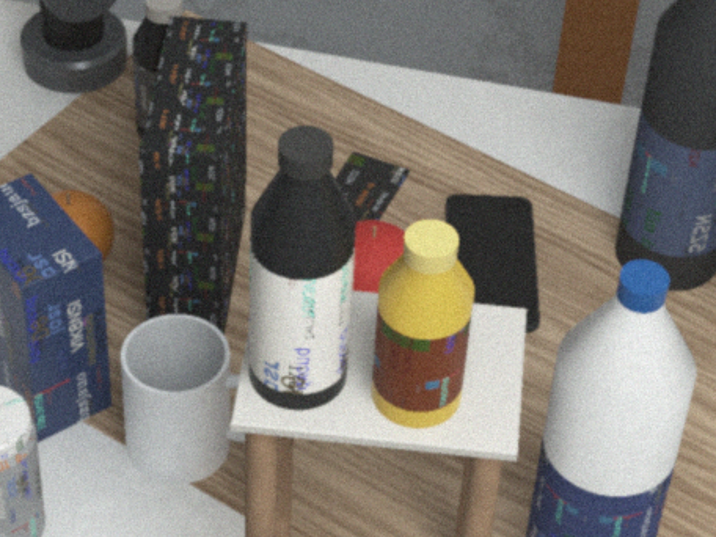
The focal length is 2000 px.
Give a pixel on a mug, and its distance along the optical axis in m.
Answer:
(178, 420), 1.413 m

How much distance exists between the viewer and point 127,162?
170.3 centimetres

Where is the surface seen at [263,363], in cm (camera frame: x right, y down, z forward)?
(-5.5, 5.5, 117.0)

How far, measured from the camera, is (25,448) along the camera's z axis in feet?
4.421

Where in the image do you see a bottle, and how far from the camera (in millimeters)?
[300,277], 1106 millimeters

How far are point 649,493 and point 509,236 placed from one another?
406 millimetres

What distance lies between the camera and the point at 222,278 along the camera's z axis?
1507 millimetres

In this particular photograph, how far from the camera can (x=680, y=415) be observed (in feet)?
4.083

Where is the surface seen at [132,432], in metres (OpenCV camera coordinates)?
(-0.162, 0.118, 1.446)

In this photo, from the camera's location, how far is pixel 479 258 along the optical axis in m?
1.630

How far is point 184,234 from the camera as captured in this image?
1.474 metres

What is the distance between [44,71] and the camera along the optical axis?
1.745 meters

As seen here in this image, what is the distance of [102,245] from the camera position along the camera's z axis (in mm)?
1579
